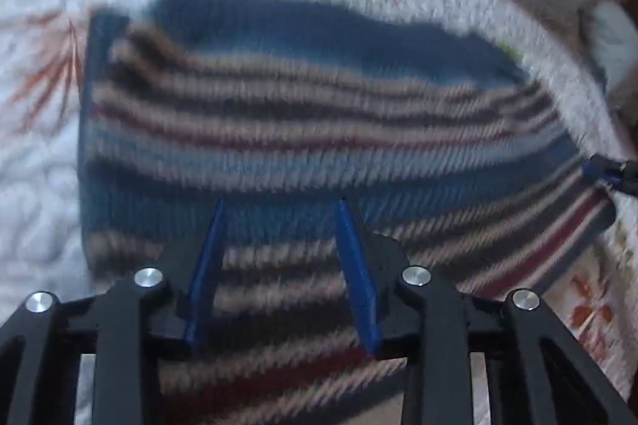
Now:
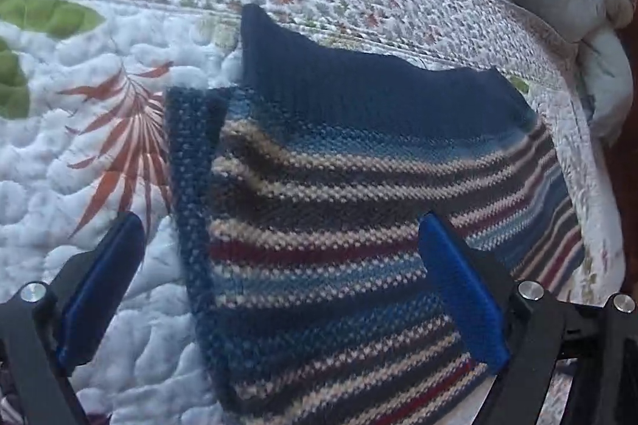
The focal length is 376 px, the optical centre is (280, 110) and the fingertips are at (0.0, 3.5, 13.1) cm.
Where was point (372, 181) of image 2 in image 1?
[292, 88]
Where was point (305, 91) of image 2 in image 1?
[221, 15]
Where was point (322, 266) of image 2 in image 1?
[219, 150]
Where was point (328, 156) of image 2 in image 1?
[238, 64]
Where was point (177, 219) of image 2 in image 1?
[79, 105]
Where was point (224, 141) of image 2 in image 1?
[120, 39]
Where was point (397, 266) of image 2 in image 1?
[319, 168]
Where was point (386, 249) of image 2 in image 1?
[304, 148]
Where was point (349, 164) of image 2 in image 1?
[263, 71]
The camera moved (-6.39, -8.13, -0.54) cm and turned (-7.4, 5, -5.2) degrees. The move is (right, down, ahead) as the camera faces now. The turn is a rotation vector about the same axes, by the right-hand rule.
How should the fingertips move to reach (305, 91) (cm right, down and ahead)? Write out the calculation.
Same point in image 1: (221, 15)
Lens distortion: small
With the camera's turn undone = (221, 15) rotated by (7.4, -5, 5.2) degrees = (195, -48)
Shift in y = -48 - 91 = -139 px
Pixels from centre = -48 - 110 = -158 px
Depth = (focal length * move down - pixels from centre * move ahead) / shift = (376 * (-8.13) - (-158) * (-0.54)) / (-139) = (-3056.88 - 85.32) / (-139) = -3142.2 / (-139) = 22.6 cm
Right of the camera = (x - centre x) * depth / focal length = (305 - 280) * 22.6 / 376 = 1.5 cm
Down from the camera = (y - centre y) * depth / focal length = (91 - 110) * 22.6 / 376 = -1.1 cm
Offset = (right, down, depth) - fingertips = (1.5, -1.1, 22.6) - (0.0, 3.5, 13.1) = (1.5, -4.6, 9.5) cm
Is that point where the fingertips would close? no
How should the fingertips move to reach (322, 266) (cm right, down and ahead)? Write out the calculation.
Same point in image 1: (219, 150)
Lens distortion: small
With the camera's turn undone = (219, 150) rotated by (7.4, -5, 5.2) degrees = (184, 94)
Shift in y = 94 - 266 = -172 px
Pixels from centre = 94 - 110 = -16 px
Depth = (focal length * move down - pixels from centre * move ahead) / shift = (376 * (-8.13) - (-16) * (-0.54)) / (-172) = (-3056.88 - 8.64) / (-172) = -3065.52 / (-172) = 17.8 cm
Right of the camera ≈ 2.1 cm
Down from the camera ≈ 7.9 cm
Offset = (right, down, depth) - fingertips = (2.1, 7.9, 17.8) - (0.0, 3.5, 13.1) = (2.1, 4.4, 4.7) cm
Is that point where the fingertips would close? no
